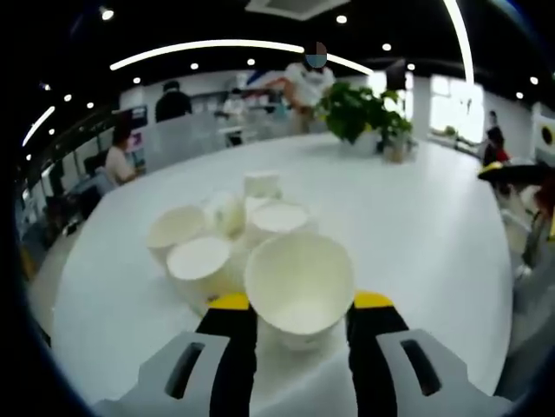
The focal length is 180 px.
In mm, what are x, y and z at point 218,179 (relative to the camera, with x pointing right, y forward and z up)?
(-233, 511, 102)

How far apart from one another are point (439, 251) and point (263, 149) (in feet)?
2.683

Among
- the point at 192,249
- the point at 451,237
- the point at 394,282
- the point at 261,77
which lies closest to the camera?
the point at 192,249

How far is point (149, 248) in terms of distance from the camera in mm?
127

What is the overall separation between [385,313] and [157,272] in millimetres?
275

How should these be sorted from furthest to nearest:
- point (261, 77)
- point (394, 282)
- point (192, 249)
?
point (261, 77) > point (394, 282) > point (192, 249)

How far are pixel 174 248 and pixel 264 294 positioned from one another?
0.089 m

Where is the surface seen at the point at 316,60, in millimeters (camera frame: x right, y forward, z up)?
(156, 1040, 1162)

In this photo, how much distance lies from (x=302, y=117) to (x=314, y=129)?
0.422 feet

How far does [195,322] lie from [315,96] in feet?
5.218

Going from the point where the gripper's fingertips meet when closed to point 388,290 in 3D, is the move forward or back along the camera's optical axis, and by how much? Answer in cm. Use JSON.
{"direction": "forward", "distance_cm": 5.0}

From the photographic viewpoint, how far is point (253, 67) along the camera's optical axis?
3.932 meters

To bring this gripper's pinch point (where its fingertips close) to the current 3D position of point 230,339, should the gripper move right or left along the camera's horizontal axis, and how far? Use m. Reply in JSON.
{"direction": "left", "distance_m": 0.025}

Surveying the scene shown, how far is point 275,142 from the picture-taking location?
1.037 m

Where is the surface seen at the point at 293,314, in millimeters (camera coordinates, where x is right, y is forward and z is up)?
(-1, 82, -50)

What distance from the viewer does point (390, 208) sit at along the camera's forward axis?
32.3cm

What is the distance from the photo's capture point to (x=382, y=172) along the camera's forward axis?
50.7 centimetres

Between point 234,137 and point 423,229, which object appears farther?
point 234,137

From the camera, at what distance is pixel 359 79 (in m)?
4.384

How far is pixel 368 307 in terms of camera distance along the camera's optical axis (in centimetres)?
8.0

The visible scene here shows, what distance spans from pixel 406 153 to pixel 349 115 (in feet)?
0.892

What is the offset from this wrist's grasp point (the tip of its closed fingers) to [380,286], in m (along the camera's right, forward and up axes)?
(0.096, 0.056, -0.030)

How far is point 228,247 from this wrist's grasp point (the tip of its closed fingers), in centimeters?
5.3

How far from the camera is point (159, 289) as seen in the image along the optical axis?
17.4cm

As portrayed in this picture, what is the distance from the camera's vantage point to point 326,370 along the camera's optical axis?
10.9 centimetres

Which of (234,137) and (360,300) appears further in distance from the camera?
(234,137)
